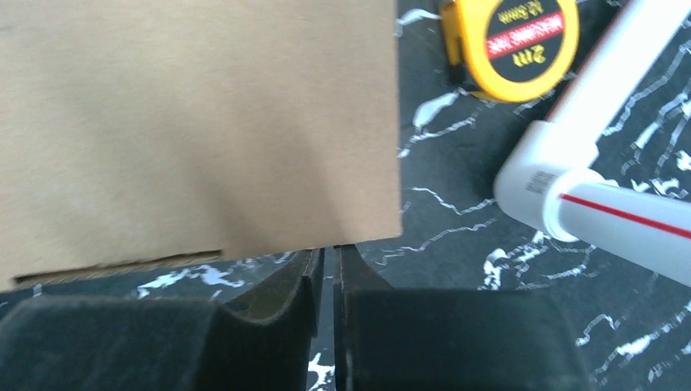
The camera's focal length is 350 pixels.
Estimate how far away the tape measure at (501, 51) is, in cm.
16.0
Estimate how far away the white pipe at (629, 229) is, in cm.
11.8
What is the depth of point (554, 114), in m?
0.176
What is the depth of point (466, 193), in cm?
19.6
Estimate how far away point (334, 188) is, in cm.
11.6
